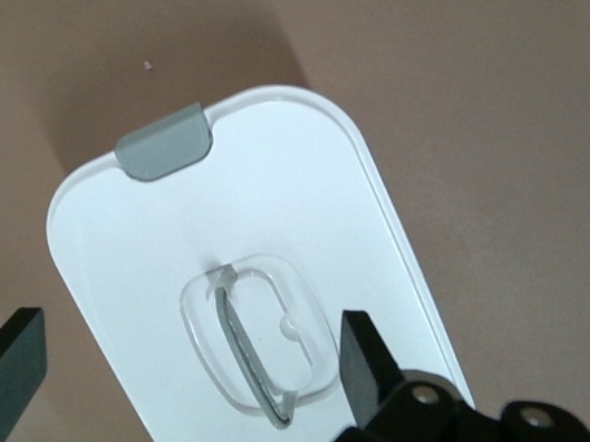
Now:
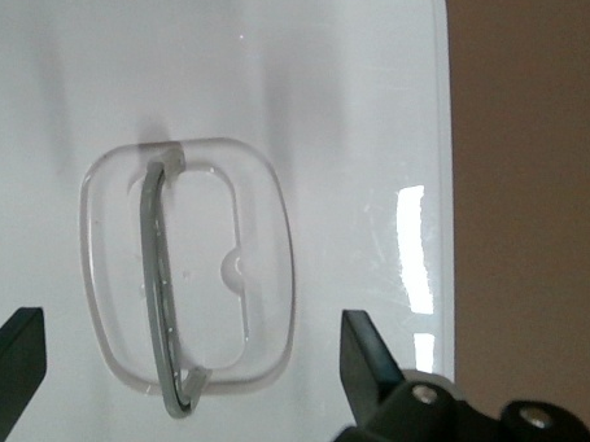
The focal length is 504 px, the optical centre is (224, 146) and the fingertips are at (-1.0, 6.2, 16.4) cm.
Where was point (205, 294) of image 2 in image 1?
[276, 348]
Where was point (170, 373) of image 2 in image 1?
[268, 403]
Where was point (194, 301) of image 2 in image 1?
[271, 354]
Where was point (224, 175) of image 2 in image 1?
[263, 273]
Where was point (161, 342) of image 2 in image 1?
[255, 387]
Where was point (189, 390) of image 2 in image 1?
[286, 408]
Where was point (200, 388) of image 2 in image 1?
[293, 404]
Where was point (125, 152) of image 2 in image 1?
[198, 279]
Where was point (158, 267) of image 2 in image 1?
[240, 346]
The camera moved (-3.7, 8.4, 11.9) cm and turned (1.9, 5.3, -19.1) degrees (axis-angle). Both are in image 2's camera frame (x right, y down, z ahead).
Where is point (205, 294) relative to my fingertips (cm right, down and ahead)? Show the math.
Same point in image 1: (276, 348)
Lens distortion: small
Corrected for the turn = (276, 348) rotated by (-1.9, -5.3, 19.1) degrees = (158, 366)
Shift in y = 366 - 294 = 72 px
Pixels from centre = 366 - 146 = 220 px
Depth = (focal length × move down - pixels from centre × move ahead) / shift = (504 × 8.4 - 220 × 11.9) / 72 = (4233.6 - 2618) / 72 = 1615.6 / 72 = 22.4 cm
Right of the camera = (x - centre x) × depth / focal length = (205 - 224) × 22.4 / 504 = -0.8 cm
Down from the camera = (y - centre y) × depth / focal length = (294 - 146) × 22.4 / 504 = 6.6 cm
Offset = (right, down, depth) - fingertips = (-0.8, 6.6, 22.4) - (-1.0, 6.2, 16.4) = (0.2, 0.4, 6.0) cm
If I closed now, would that point be between the fingertips? no
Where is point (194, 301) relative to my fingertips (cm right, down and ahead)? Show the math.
Same point in image 1: (271, 354)
Lens distortion: small
Corrected for the turn = (271, 354) rotated by (-1.9, -5.3, 19.1) degrees = (151, 370)
Shift in y = 370 - 301 = 69 px
Pixels from centre = 370 - 146 = 224 px
Depth = (focal length × move down - pixels from centre × move ahead) / shift = (504 × 8.4 - 224 × 11.9) / 69 = (4233.6 - 2665.6) / 69 = 1568 / 69 = 22.7 cm
Right of the camera = (x - centre x) × depth / focal length = (194 - 224) × 22.7 / 504 = -1.4 cm
Down from the camera = (y - centre y) × depth / focal length = (301 - 146) × 22.7 / 504 = 7.0 cm
Offset = (right, down, depth) - fingertips = (-1.4, 7.0, 22.7) - (-1.0, 6.2, 16.4) = (-0.4, 0.8, 6.3) cm
If I closed now, would that point be between the fingertips? no
